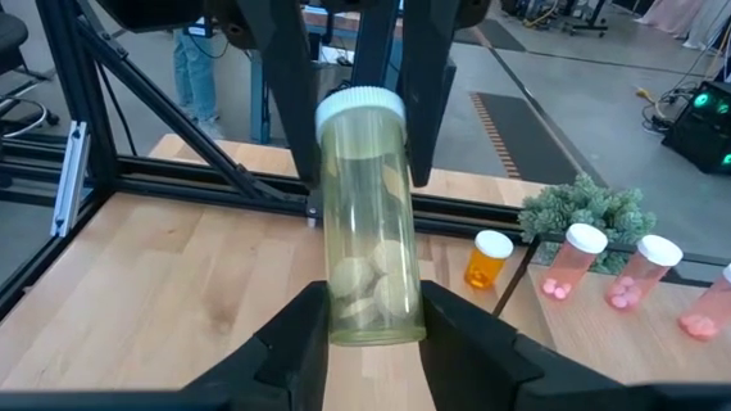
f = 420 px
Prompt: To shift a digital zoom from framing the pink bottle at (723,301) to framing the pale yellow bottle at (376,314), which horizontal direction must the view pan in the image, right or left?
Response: left

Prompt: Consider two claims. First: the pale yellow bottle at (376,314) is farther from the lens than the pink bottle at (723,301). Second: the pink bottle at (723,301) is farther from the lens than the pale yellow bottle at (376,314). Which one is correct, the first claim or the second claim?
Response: the second claim

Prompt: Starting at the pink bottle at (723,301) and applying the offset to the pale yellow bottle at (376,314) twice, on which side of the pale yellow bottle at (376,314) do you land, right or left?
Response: left

